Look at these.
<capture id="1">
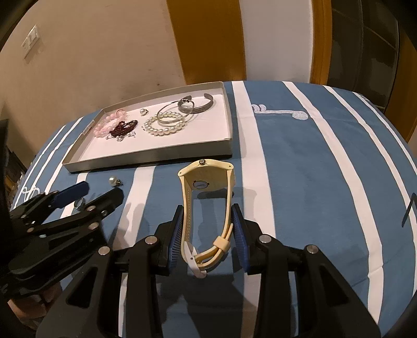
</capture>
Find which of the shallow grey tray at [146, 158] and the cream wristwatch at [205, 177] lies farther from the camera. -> I'd go with the shallow grey tray.
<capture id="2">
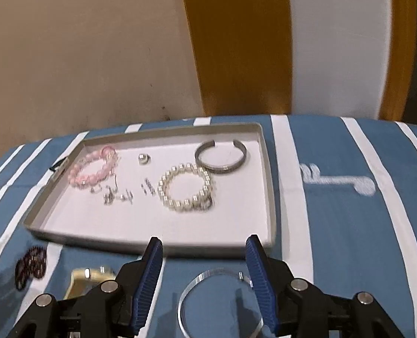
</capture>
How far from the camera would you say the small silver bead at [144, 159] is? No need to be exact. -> The depth is 32 cm.
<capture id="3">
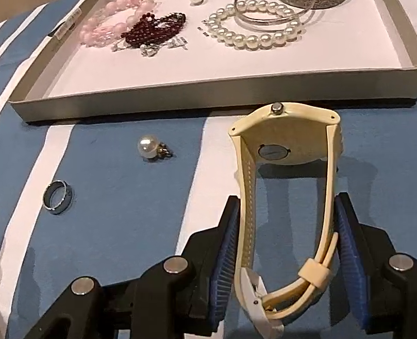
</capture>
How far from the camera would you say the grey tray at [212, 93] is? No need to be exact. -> It's roughly 17 cm from the lens.
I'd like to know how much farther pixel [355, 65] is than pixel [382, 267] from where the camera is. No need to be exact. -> Roughly 11 cm farther from the camera.
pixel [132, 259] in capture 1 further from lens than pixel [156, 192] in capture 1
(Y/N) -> N.
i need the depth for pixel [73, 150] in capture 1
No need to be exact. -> Roughly 23 cm.
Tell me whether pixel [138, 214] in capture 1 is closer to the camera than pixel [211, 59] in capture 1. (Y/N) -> Y.
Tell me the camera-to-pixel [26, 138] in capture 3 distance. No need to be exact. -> Somewhere near 23 cm.
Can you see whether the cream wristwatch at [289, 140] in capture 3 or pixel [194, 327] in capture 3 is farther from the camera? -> The cream wristwatch at [289, 140] in capture 3 is the farther one.
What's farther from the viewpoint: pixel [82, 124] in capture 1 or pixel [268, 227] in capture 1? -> The more distant is pixel [82, 124] in capture 1.
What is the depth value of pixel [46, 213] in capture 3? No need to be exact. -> 19 cm.
